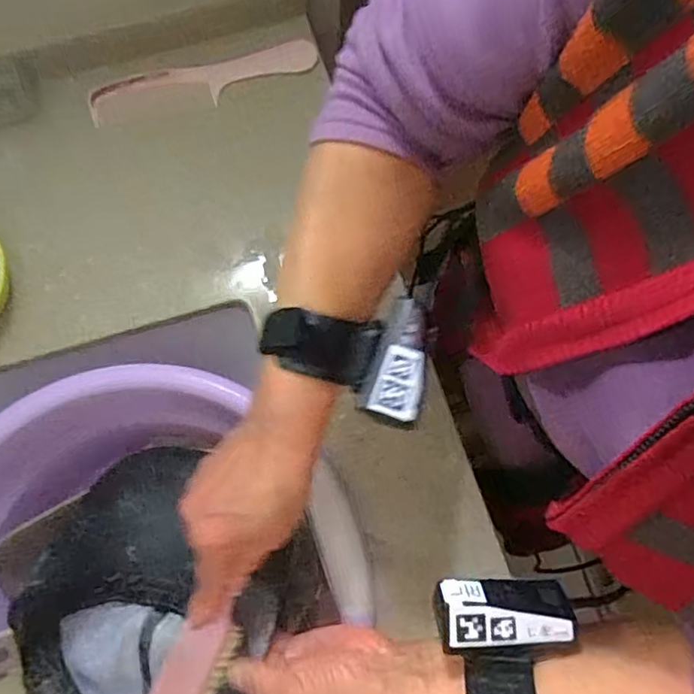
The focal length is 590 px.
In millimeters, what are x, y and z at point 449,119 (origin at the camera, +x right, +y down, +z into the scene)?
(47, -107, 285)

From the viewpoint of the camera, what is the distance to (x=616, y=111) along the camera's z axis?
0.717ft

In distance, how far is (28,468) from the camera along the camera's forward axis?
1.533 ft

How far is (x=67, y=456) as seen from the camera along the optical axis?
0.483m

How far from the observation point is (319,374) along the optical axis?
1.048 ft

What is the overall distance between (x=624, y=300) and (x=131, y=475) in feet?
1.225

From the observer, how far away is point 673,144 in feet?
0.680

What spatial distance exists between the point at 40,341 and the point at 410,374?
0.335 m

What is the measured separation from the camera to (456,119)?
0.932ft

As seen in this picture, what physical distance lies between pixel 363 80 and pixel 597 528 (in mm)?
238

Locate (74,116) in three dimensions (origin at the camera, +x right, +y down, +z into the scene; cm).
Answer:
(-26.3, -22.1, 55.7)

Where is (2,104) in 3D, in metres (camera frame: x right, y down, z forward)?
(-0.319, -0.224, 0.531)

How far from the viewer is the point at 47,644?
0.397 metres

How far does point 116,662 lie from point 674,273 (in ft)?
1.408

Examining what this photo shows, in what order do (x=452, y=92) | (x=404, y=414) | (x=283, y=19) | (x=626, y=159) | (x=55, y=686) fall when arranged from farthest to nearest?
1. (x=283, y=19)
2. (x=55, y=686)
3. (x=404, y=414)
4. (x=452, y=92)
5. (x=626, y=159)

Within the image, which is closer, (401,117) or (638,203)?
(638,203)

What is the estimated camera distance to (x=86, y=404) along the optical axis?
0.462 meters

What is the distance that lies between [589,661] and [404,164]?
10.69 inches

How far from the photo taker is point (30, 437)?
0.453 m

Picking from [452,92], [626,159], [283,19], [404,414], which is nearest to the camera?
[626,159]

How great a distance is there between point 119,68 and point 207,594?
19.53 inches

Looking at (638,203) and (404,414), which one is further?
(404,414)

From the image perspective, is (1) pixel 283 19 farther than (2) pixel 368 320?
Yes
